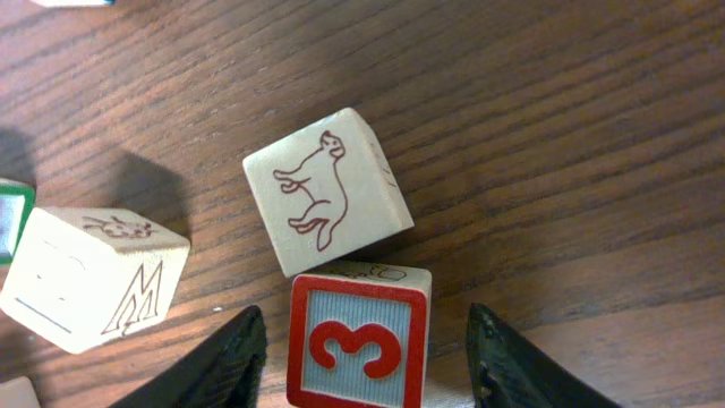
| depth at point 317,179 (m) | 0.081 |
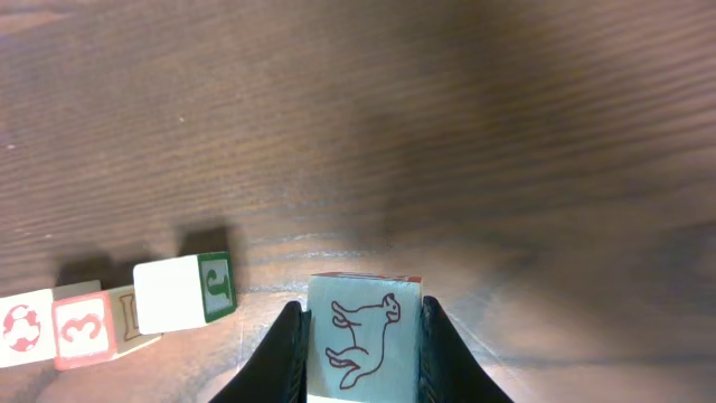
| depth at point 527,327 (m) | 0.160 |
